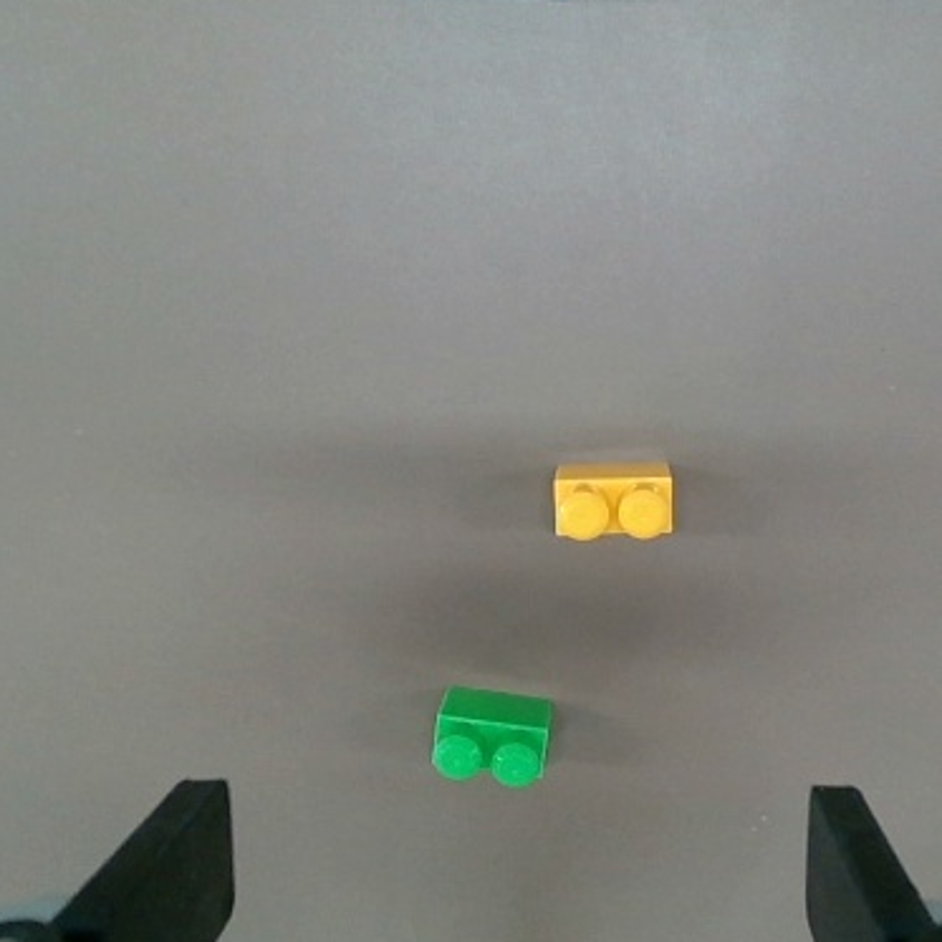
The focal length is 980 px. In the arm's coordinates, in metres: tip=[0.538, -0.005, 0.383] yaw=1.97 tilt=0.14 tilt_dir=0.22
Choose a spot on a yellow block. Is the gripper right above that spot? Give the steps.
Yellow block: at (604, 501)
Spot straight below the gripper: (583, 396)
Gap right in the picture ≈ 0.011 m
Gap up in the picture ≈ -0.049 m
Picture right, in the arm's axes = (cos(yaw), sin(yaw)) = (cos(1.97), sin(1.97)) = (-0.389, 0.921)
Picture up, in the arm's axes = (-sin(yaw), cos(yaw)) = (-0.921, -0.389)
Move = gap right * picture right + gap up * picture up = 0.011 * (-0.389, 0.921) + (-0.049) * (-0.921, -0.389) = (0.041, 0.029) m
Goal = tip + move = (0.538, -0.005) + (0.041, 0.029) = (0.579, 0.024) m
Length of the move = sqrt(0.041^2 + 0.029^2) = 0.050 m
Lined up (within 0.02 m)? 0.050 >= 0.02, so no
